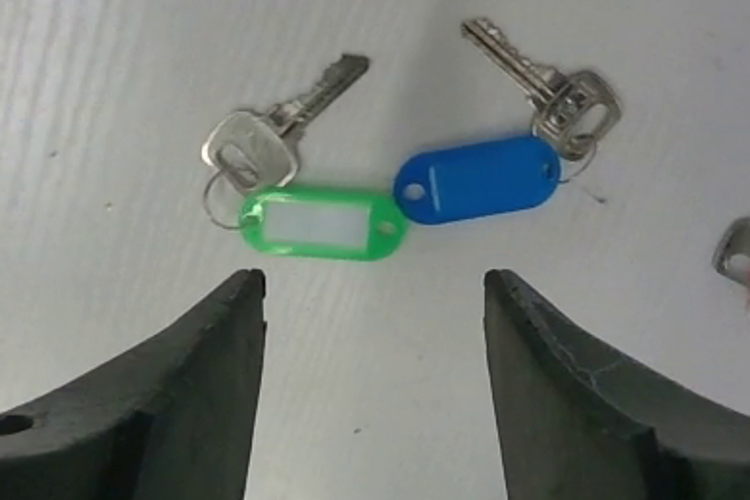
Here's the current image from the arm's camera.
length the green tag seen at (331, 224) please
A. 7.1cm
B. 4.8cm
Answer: B
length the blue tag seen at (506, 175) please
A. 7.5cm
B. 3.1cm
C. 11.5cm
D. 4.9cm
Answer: D
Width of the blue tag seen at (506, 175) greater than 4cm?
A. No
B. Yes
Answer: A
